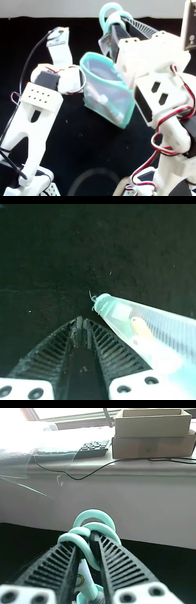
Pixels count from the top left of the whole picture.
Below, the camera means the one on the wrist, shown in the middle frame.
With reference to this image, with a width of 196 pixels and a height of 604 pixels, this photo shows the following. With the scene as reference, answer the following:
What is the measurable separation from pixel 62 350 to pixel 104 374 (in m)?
0.031

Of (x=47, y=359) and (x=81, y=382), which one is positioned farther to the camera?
(x=81, y=382)

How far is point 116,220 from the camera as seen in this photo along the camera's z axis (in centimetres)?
24.2

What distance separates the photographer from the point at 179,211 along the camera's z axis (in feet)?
0.770

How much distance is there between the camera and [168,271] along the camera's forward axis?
228mm

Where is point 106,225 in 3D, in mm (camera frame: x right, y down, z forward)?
(11, -100, 243)

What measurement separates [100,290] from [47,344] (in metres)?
0.139

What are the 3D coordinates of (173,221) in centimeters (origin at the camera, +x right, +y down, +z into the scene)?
(9.6, -10.3, 23.4)

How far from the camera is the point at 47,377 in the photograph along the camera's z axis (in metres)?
0.085

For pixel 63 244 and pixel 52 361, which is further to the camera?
pixel 63 244

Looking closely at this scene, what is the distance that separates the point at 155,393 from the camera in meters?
0.073

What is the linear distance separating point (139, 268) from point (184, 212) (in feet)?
0.304

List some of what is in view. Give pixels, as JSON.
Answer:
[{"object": "pouch", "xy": [167, 335]}]

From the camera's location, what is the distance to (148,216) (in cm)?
23.8

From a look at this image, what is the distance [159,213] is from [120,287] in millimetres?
108

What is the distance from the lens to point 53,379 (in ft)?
0.276

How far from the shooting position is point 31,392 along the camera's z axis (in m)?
0.074
